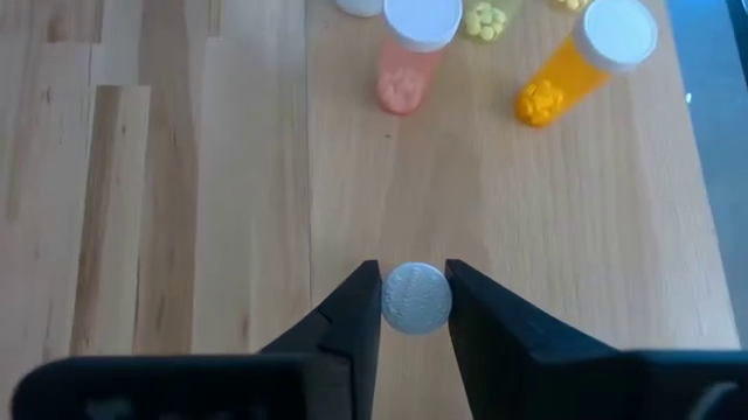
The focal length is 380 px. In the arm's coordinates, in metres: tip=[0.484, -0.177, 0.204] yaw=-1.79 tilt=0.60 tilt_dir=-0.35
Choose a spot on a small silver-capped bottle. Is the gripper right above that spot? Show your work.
Small silver-capped bottle: at (417, 299)
Spot straight below the gripper: (417, 274)
Gap right in the picture ≈ -0.003 m
Gap up in the picture ≈ -0.007 m
Picture right, in the arm's axes = (cos(yaw), sin(yaw)) = (cos(-1.79), sin(-1.79)) = (-0.217, -0.976)
Picture up, in the arm's axes = (-sin(yaw), cos(yaw)) = (0.976, -0.217)
Move = gap right × picture right + gap up × picture up = -0.003 × (-0.217, -0.976) + (-0.007) × (0.976, -0.217) = (-0.006, 0.004) m
Goal = tip + move = (0.484, -0.177) + (-0.006, 0.004) = (0.478, -0.173) m
Distance to move = √((-0.006)² + 0.004²) = 0.007 m
Lined up (within 0.02 m)? 0.007 < 0.02, so yes
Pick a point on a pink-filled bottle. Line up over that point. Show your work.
Pink-filled bottle: at (411, 53)
Spot straight below the gripper: (417, 274)
Gap right in the picture ≈ 0.000 m
Gap up in the picture ≈ 0.077 m
Picture right, in the arm's axes = (cos(yaw), sin(yaw)) = (cos(-1.79), sin(-1.79)) = (-0.217, -0.976)
Picture up, in the arm's axes = (-sin(yaw), cos(yaw)) = (0.976, -0.217)
Move = gap right × picture right + gap up × picture up = 0.000 × (-0.217, -0.976) + 0.077 × (0.976, -0.217) = (0.075, -0.017) m
Goal = tip + move = (0.484, -0.177) + (0.075, -0.017) = (0.559, -0.194) m
Distance to move = √(0.075² + (-0.017)²) = 0.077 m
Lined up to begin with (within 0.02 m)? 0.077 ≥ 0.02, so no
